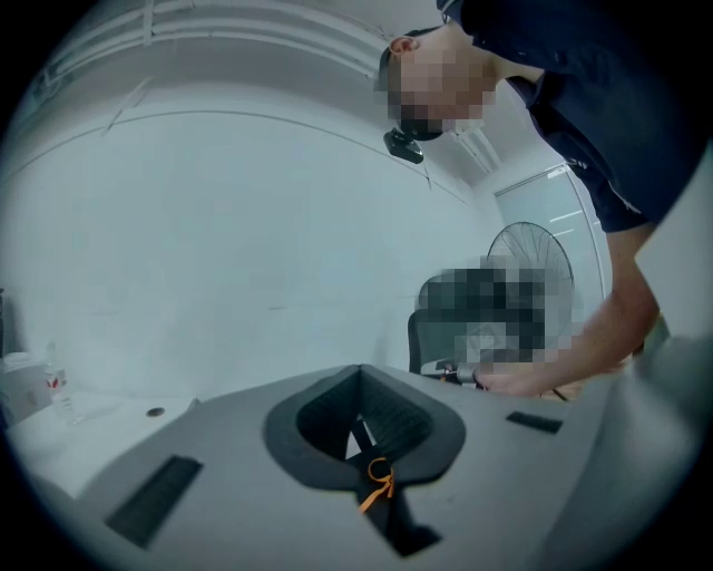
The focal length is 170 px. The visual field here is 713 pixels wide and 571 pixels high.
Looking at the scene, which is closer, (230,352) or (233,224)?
(230,352)

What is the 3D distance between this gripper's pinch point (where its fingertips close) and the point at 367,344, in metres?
0.71

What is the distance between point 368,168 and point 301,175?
1.562ft

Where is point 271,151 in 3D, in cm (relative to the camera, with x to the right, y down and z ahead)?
(-42.6, -67.6, 66.2)

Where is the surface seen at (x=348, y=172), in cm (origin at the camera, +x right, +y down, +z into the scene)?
(-4.4, -66.5, 88.2)

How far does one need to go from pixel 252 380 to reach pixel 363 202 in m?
1.01

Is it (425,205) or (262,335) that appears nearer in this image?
(262,335)

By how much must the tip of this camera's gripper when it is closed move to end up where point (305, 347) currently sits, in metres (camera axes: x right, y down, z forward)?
(-0.208, 0.198, 0.528)

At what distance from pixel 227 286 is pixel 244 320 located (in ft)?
0.46

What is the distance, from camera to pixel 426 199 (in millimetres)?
1256

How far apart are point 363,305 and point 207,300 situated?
2.131 ft

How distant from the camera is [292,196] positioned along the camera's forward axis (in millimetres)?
695

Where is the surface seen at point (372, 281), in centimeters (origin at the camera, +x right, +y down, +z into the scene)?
(8.6, -1.7, 84.7)

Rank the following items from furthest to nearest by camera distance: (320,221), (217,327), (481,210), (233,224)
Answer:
(481,210) > (320,221) > (233,224) > (217,327)

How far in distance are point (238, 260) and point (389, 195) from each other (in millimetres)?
951

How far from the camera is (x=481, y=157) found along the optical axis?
1.58 metres

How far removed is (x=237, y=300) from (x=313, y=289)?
11.73 inches

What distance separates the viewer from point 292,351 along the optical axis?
0.61 m

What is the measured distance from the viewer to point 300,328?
0.64 metres

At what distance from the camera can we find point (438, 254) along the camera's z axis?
119.4 cm

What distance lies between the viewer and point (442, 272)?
1.19 m

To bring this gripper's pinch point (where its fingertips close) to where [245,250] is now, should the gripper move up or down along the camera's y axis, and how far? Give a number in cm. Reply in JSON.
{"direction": "up", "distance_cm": 18.6}

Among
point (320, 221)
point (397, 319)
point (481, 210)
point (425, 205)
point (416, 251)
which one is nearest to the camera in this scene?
point (320, 221)

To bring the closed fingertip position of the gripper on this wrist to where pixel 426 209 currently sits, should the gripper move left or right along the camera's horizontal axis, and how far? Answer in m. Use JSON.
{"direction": "right", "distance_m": 0.556}

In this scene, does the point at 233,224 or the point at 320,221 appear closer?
the point at 233,224

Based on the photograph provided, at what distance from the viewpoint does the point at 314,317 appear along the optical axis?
0.68m

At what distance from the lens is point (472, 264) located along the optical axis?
1.53 meters
